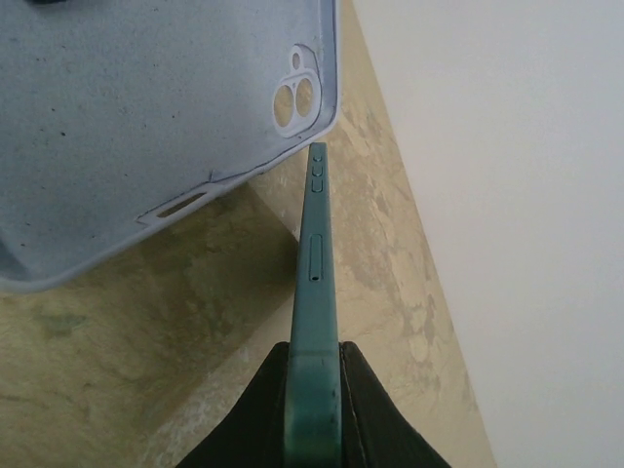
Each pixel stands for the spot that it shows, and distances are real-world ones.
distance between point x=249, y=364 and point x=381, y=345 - 5.0 inches.
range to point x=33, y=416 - 3.6 inches.
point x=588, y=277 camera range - 12.7 inches.
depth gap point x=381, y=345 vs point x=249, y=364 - 4.0 inches.
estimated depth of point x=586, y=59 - 10.3 inches.
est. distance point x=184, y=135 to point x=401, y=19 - 10.3 inches.
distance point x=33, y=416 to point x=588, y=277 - 15.0 inches.
